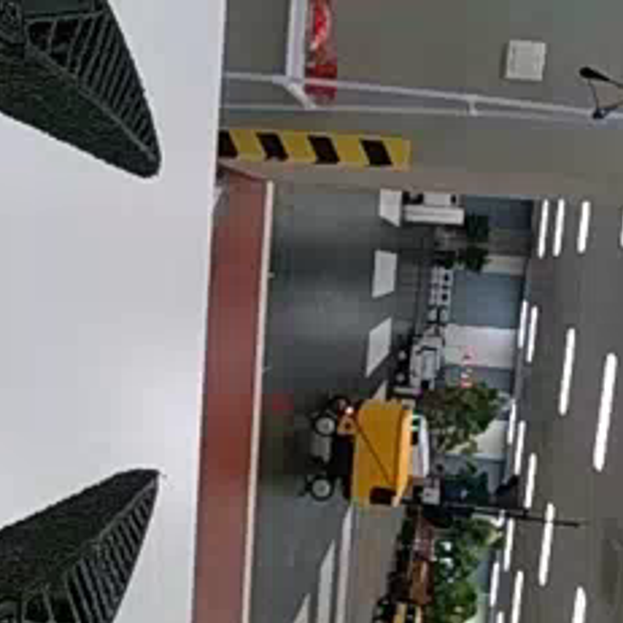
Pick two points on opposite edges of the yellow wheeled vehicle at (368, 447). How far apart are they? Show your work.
Actual span ≈ 78.3 cm
Endpoints: (364, 503), (373, 399)
Apparent span = √((373 - 364)² + (503 - 399)²) = 104 px
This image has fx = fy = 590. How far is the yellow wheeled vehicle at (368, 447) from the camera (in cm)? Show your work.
Depth = focal length · actual span / apparent span = 590 · 78.3 / 104 = 444.2 cm
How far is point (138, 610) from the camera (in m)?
0.455
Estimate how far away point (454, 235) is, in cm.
1292.1
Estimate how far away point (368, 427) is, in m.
4.394
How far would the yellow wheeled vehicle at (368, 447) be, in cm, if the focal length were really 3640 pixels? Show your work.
Depth = focal length · actual span / apparent span = 3640 · 78.3 / 104 = 2740.5 cm
